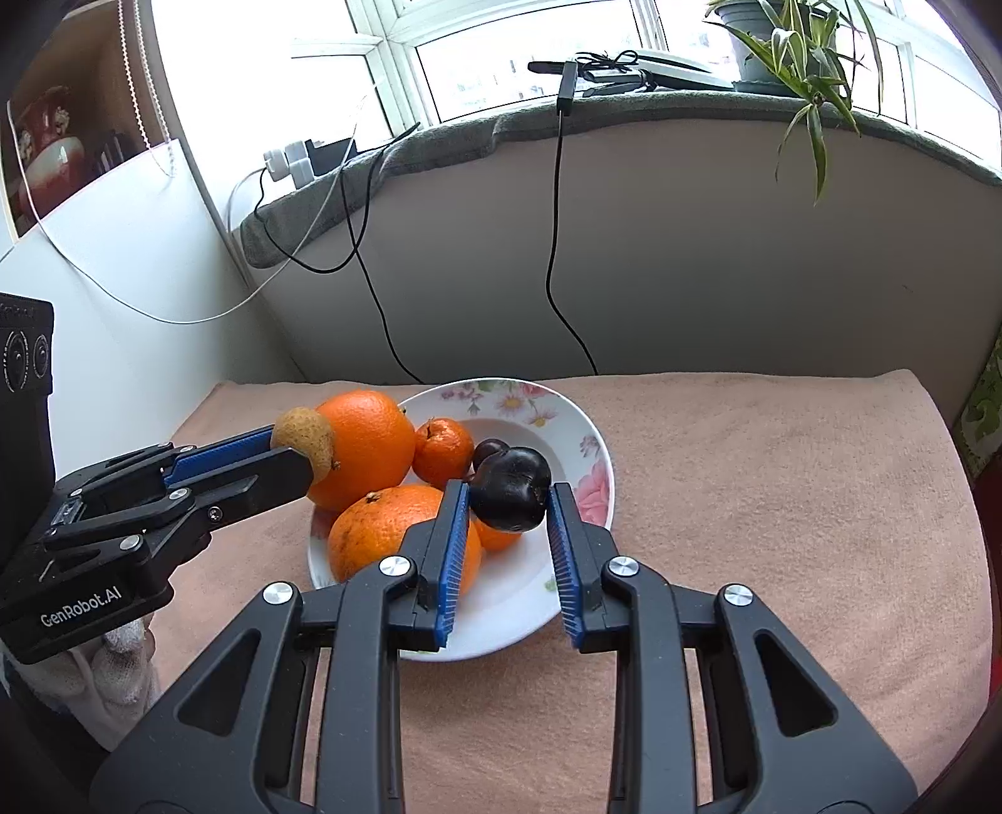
the dark fruit seen at (x=509, y=484) width: 2.4 cm.
proximity winner the white flowered plate seen at (x=513, y=595) vs the dark fruit seen at (x=509, y=484): The dark fruit.
